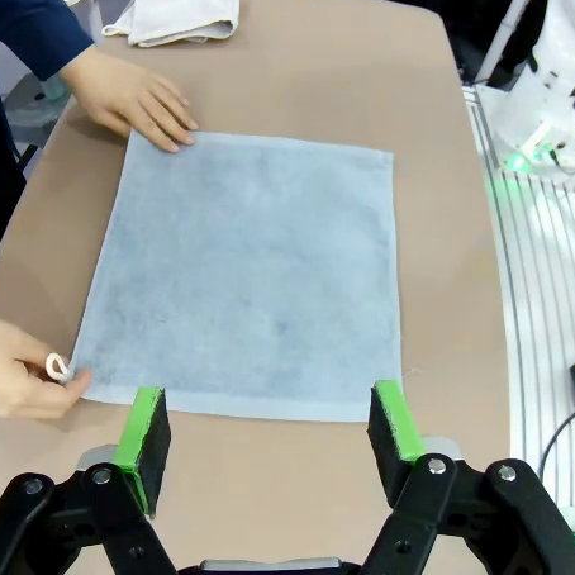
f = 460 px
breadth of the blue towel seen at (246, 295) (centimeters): 32.9
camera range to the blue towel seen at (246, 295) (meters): 0.477
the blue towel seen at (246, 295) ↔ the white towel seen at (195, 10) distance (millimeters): 523
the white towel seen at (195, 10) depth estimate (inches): 26.8
